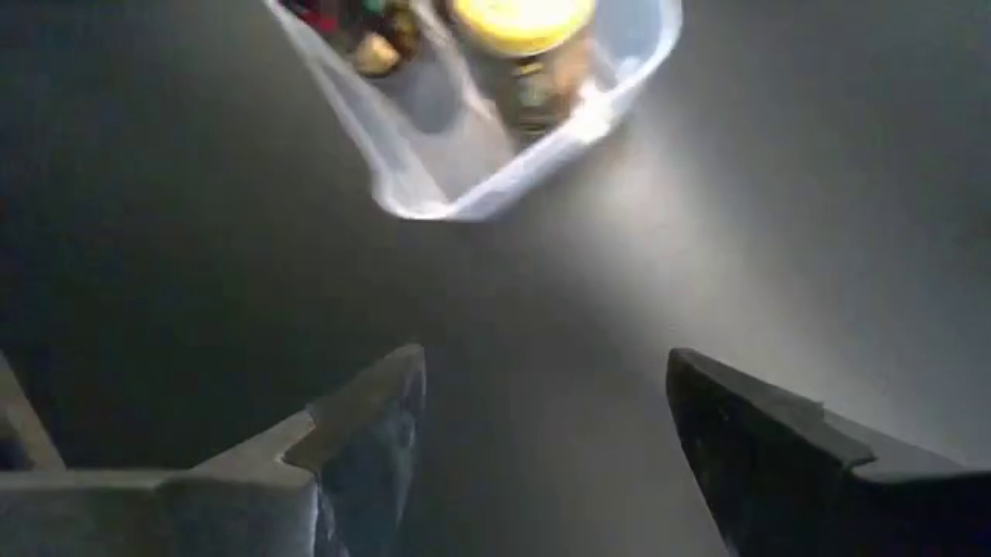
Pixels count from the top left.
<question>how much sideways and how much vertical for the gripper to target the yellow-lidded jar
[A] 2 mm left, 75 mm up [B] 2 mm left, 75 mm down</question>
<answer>A</answer>
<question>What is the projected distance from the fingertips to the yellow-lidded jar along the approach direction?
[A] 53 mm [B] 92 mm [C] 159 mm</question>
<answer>B</answer>
